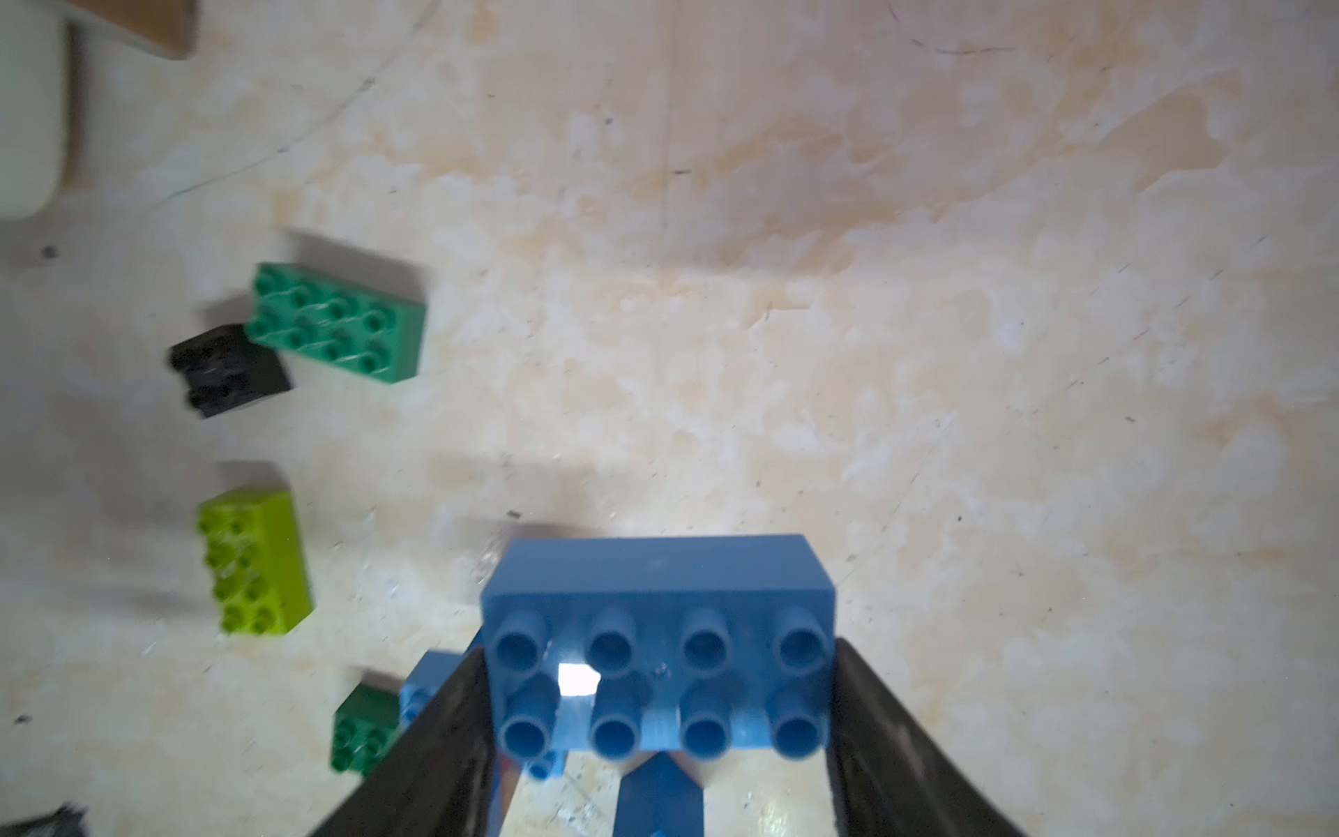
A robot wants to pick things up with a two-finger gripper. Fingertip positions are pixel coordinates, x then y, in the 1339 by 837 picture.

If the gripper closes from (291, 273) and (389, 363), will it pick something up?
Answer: No

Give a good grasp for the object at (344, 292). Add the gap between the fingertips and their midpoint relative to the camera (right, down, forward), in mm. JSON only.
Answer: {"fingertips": [[342, 383], [357, 255]], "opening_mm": 54, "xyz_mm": [-134, -33, 206]}

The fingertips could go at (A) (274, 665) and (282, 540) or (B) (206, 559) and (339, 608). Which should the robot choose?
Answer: B

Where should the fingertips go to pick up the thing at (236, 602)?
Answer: [[192, 520], [321, 514]]

